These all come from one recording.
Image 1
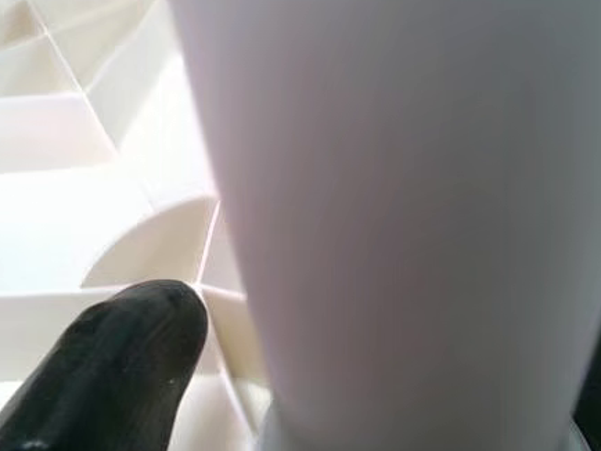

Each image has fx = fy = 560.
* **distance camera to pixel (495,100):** 2 inches
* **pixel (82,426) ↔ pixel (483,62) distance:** 2 inches
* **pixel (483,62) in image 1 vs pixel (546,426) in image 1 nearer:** Pixel (483,62) in image 1
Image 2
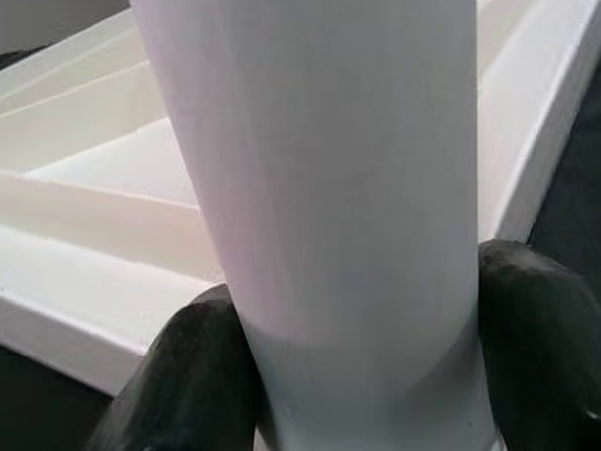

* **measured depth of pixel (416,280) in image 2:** 3 inches
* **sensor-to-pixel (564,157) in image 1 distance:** 2 inches
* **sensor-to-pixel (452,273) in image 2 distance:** 3 inches
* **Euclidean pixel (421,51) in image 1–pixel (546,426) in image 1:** 2 inches
